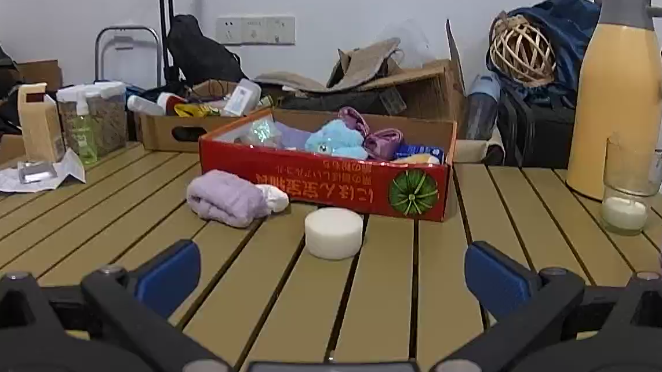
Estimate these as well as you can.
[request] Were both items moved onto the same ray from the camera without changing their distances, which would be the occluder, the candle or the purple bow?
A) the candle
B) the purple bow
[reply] A
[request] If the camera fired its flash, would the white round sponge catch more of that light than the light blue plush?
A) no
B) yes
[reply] B
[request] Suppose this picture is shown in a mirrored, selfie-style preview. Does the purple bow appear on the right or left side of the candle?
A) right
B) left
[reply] A
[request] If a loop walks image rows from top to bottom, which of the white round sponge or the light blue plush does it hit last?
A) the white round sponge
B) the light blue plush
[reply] A
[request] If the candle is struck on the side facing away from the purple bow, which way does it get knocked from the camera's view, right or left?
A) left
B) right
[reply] A
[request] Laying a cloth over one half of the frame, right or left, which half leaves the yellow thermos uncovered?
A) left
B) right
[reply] A
